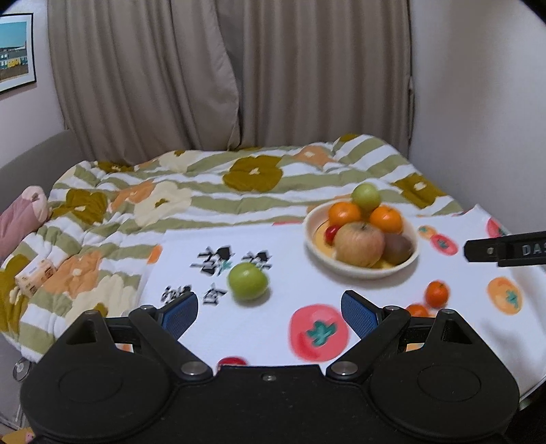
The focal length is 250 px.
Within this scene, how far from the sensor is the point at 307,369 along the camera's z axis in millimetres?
63

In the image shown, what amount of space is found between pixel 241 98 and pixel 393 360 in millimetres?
1371

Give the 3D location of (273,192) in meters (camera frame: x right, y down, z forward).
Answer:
(0.016, -0.171, 0.957)

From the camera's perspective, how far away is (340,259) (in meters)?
0.348

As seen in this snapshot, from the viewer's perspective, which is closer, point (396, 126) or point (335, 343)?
point (335, 343)

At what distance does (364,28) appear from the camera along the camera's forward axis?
3.220ft

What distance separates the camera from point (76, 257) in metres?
0.731

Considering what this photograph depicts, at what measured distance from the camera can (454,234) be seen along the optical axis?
1.372 feet

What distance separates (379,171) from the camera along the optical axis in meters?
1.053

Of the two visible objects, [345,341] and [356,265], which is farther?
[356,265]

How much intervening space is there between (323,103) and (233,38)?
0.618m

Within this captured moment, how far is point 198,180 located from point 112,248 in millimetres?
468

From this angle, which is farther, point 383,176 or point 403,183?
point 383,176

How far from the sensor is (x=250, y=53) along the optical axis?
1036mm

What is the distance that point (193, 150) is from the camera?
53.11 inches

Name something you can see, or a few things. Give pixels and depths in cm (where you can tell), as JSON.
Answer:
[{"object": "loose green apple", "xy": [248, 281], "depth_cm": 31.9}, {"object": "small red fruit", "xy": [331, 233]}, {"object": "bowl", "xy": [410, 260], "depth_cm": 32.9}]

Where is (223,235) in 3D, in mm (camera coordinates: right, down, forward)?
(-85, -4, 467)

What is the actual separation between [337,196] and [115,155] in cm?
137.7
